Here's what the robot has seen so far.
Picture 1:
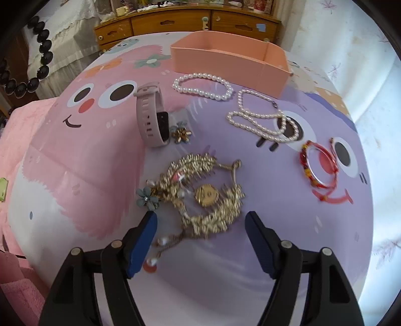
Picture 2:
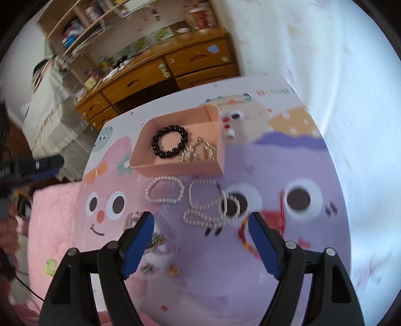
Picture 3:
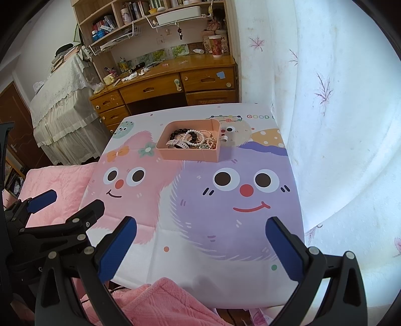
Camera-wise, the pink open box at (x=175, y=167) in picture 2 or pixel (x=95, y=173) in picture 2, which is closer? The pink open box at (x=175, y=167) in picture 2.
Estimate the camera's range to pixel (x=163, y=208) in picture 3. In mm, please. Approximately 360 mm.
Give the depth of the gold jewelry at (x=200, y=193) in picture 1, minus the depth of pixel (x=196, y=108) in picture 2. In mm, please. -157 mm.
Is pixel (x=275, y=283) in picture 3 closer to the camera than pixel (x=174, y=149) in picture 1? No.
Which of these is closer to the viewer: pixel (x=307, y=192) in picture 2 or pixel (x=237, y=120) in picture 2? Pixel (x=307, y=192) in picture 2.
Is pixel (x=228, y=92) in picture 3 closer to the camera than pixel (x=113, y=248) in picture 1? No.
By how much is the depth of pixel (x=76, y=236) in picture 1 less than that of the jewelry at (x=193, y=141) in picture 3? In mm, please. 341 mm.
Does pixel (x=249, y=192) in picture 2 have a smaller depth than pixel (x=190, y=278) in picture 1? No.
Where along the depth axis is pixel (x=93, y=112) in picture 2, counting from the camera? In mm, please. Approximately 894 mm.
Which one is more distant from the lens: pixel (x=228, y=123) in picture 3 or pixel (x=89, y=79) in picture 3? Pixel (x=89, y=79) in picture 3.
